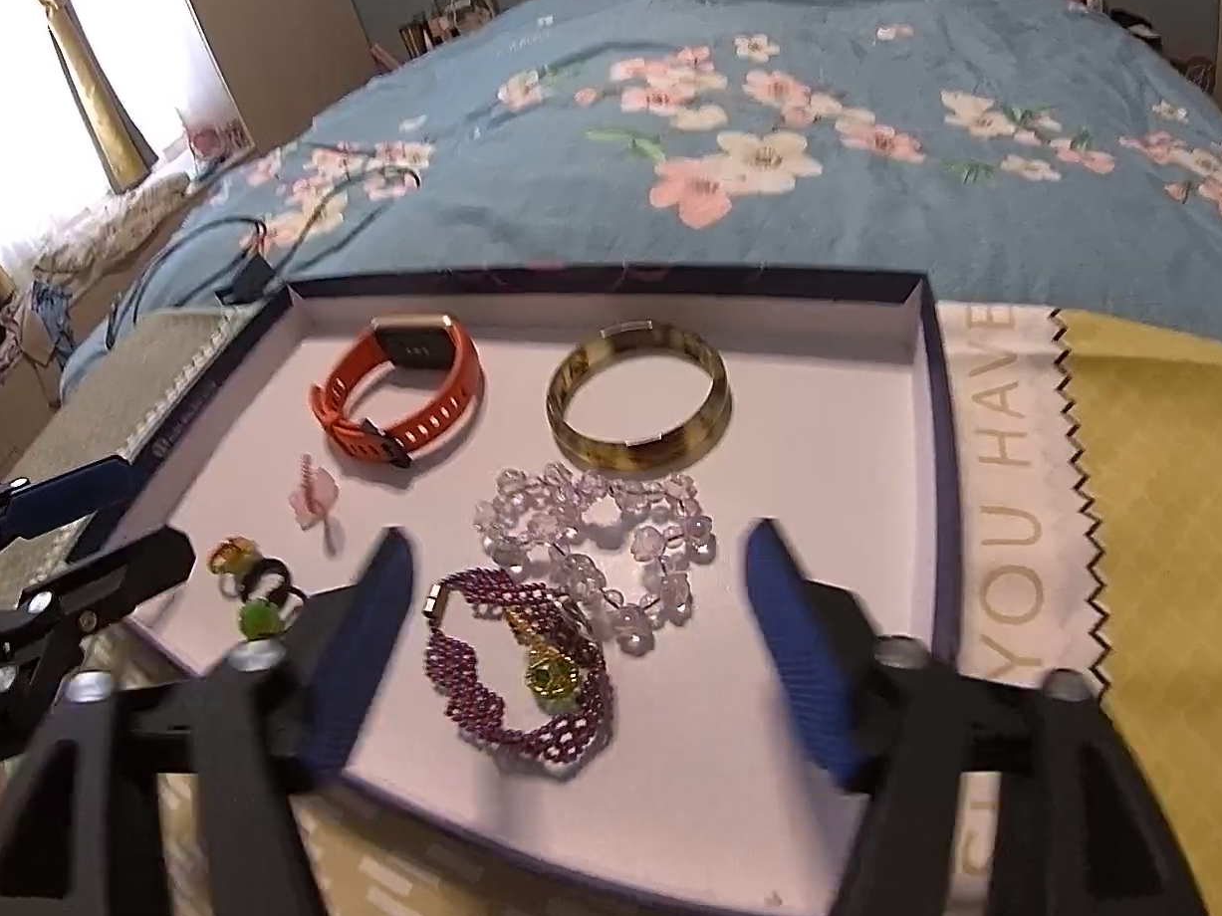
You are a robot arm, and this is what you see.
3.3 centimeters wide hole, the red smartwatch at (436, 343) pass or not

No

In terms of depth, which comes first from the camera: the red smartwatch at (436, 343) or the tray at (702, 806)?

The tray, it seems.

